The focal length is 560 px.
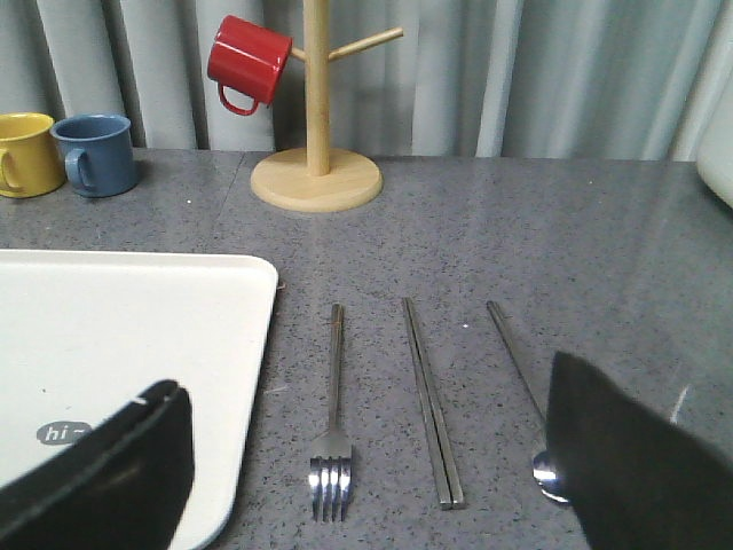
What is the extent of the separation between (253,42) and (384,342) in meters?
0.330

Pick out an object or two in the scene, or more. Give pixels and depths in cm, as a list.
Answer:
- spoon (522, 370): 40.4 cm
- steel fork (333, 425): 35.4 cm
- tray (127, 322): 43.0 cm

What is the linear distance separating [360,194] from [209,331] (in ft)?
0.803

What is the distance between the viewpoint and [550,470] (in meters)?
0.336

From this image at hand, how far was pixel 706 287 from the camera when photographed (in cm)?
49.8

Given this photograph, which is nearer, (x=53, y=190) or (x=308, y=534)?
(x=308, y=534)

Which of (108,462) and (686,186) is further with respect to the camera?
(686,186)

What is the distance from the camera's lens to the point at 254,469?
33.1 centimetres

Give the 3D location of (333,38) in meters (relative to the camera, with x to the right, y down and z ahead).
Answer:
(-0.034, -0.263, 0.667)

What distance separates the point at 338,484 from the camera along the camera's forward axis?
0.322 m

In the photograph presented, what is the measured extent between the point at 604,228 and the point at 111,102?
0.592 meters

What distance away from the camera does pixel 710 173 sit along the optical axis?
2.032ft

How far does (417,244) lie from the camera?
54.3 cm

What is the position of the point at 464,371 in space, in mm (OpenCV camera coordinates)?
(72, 78, 403)

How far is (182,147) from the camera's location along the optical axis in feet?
2.329

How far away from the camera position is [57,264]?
488 millimetres

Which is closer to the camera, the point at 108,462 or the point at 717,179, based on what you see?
the point at 108,462

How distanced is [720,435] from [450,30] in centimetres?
48.3
